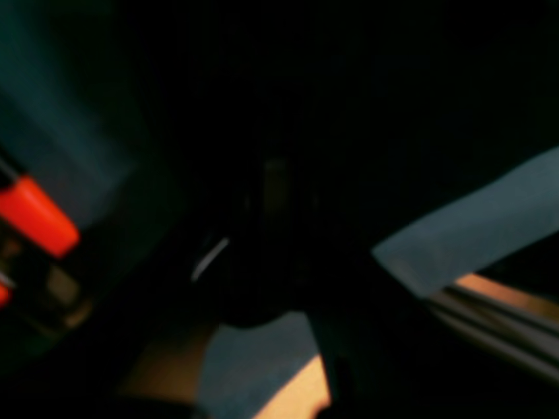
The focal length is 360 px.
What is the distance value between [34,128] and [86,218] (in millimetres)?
25

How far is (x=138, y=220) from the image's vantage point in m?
0.10

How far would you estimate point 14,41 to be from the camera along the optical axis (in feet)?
0.26

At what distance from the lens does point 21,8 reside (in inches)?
3.02

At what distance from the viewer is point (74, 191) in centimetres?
9.1

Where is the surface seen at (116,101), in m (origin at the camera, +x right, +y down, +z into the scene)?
(-0.042, -0.028, 0.091)

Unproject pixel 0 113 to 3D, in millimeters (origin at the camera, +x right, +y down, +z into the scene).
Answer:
(-64, -22, 80)

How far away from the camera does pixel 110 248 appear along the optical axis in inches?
3.78

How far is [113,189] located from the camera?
0.09m

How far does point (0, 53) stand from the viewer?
7.8cm

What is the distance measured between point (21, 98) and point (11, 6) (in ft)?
0.06

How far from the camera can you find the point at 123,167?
3.69 inches

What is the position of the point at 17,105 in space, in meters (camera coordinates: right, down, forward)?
(-0.061, -0.024, 0.082)

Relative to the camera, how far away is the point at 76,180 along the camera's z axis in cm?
9.1
